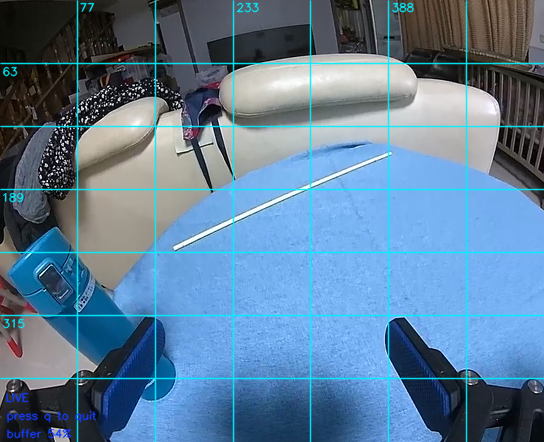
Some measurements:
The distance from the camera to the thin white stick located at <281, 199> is 55 cm.
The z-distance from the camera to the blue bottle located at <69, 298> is 16 cm.
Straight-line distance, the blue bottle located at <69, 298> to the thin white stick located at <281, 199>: 44 cm.
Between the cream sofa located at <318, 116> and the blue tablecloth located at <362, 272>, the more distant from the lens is the cream sofa.
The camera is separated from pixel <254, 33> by 361 cm.
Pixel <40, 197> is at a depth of 62 cm.
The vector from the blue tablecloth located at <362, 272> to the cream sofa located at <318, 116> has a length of 45 cm.
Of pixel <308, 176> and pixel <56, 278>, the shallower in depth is pixel <56, 278>.
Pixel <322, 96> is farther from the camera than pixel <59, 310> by 46 cm.
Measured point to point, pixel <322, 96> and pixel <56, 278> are 64 cm apart.
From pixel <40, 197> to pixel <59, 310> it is 74 cm.
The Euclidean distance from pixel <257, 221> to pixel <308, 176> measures 18 cm.
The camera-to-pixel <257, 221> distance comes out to 50 cm.
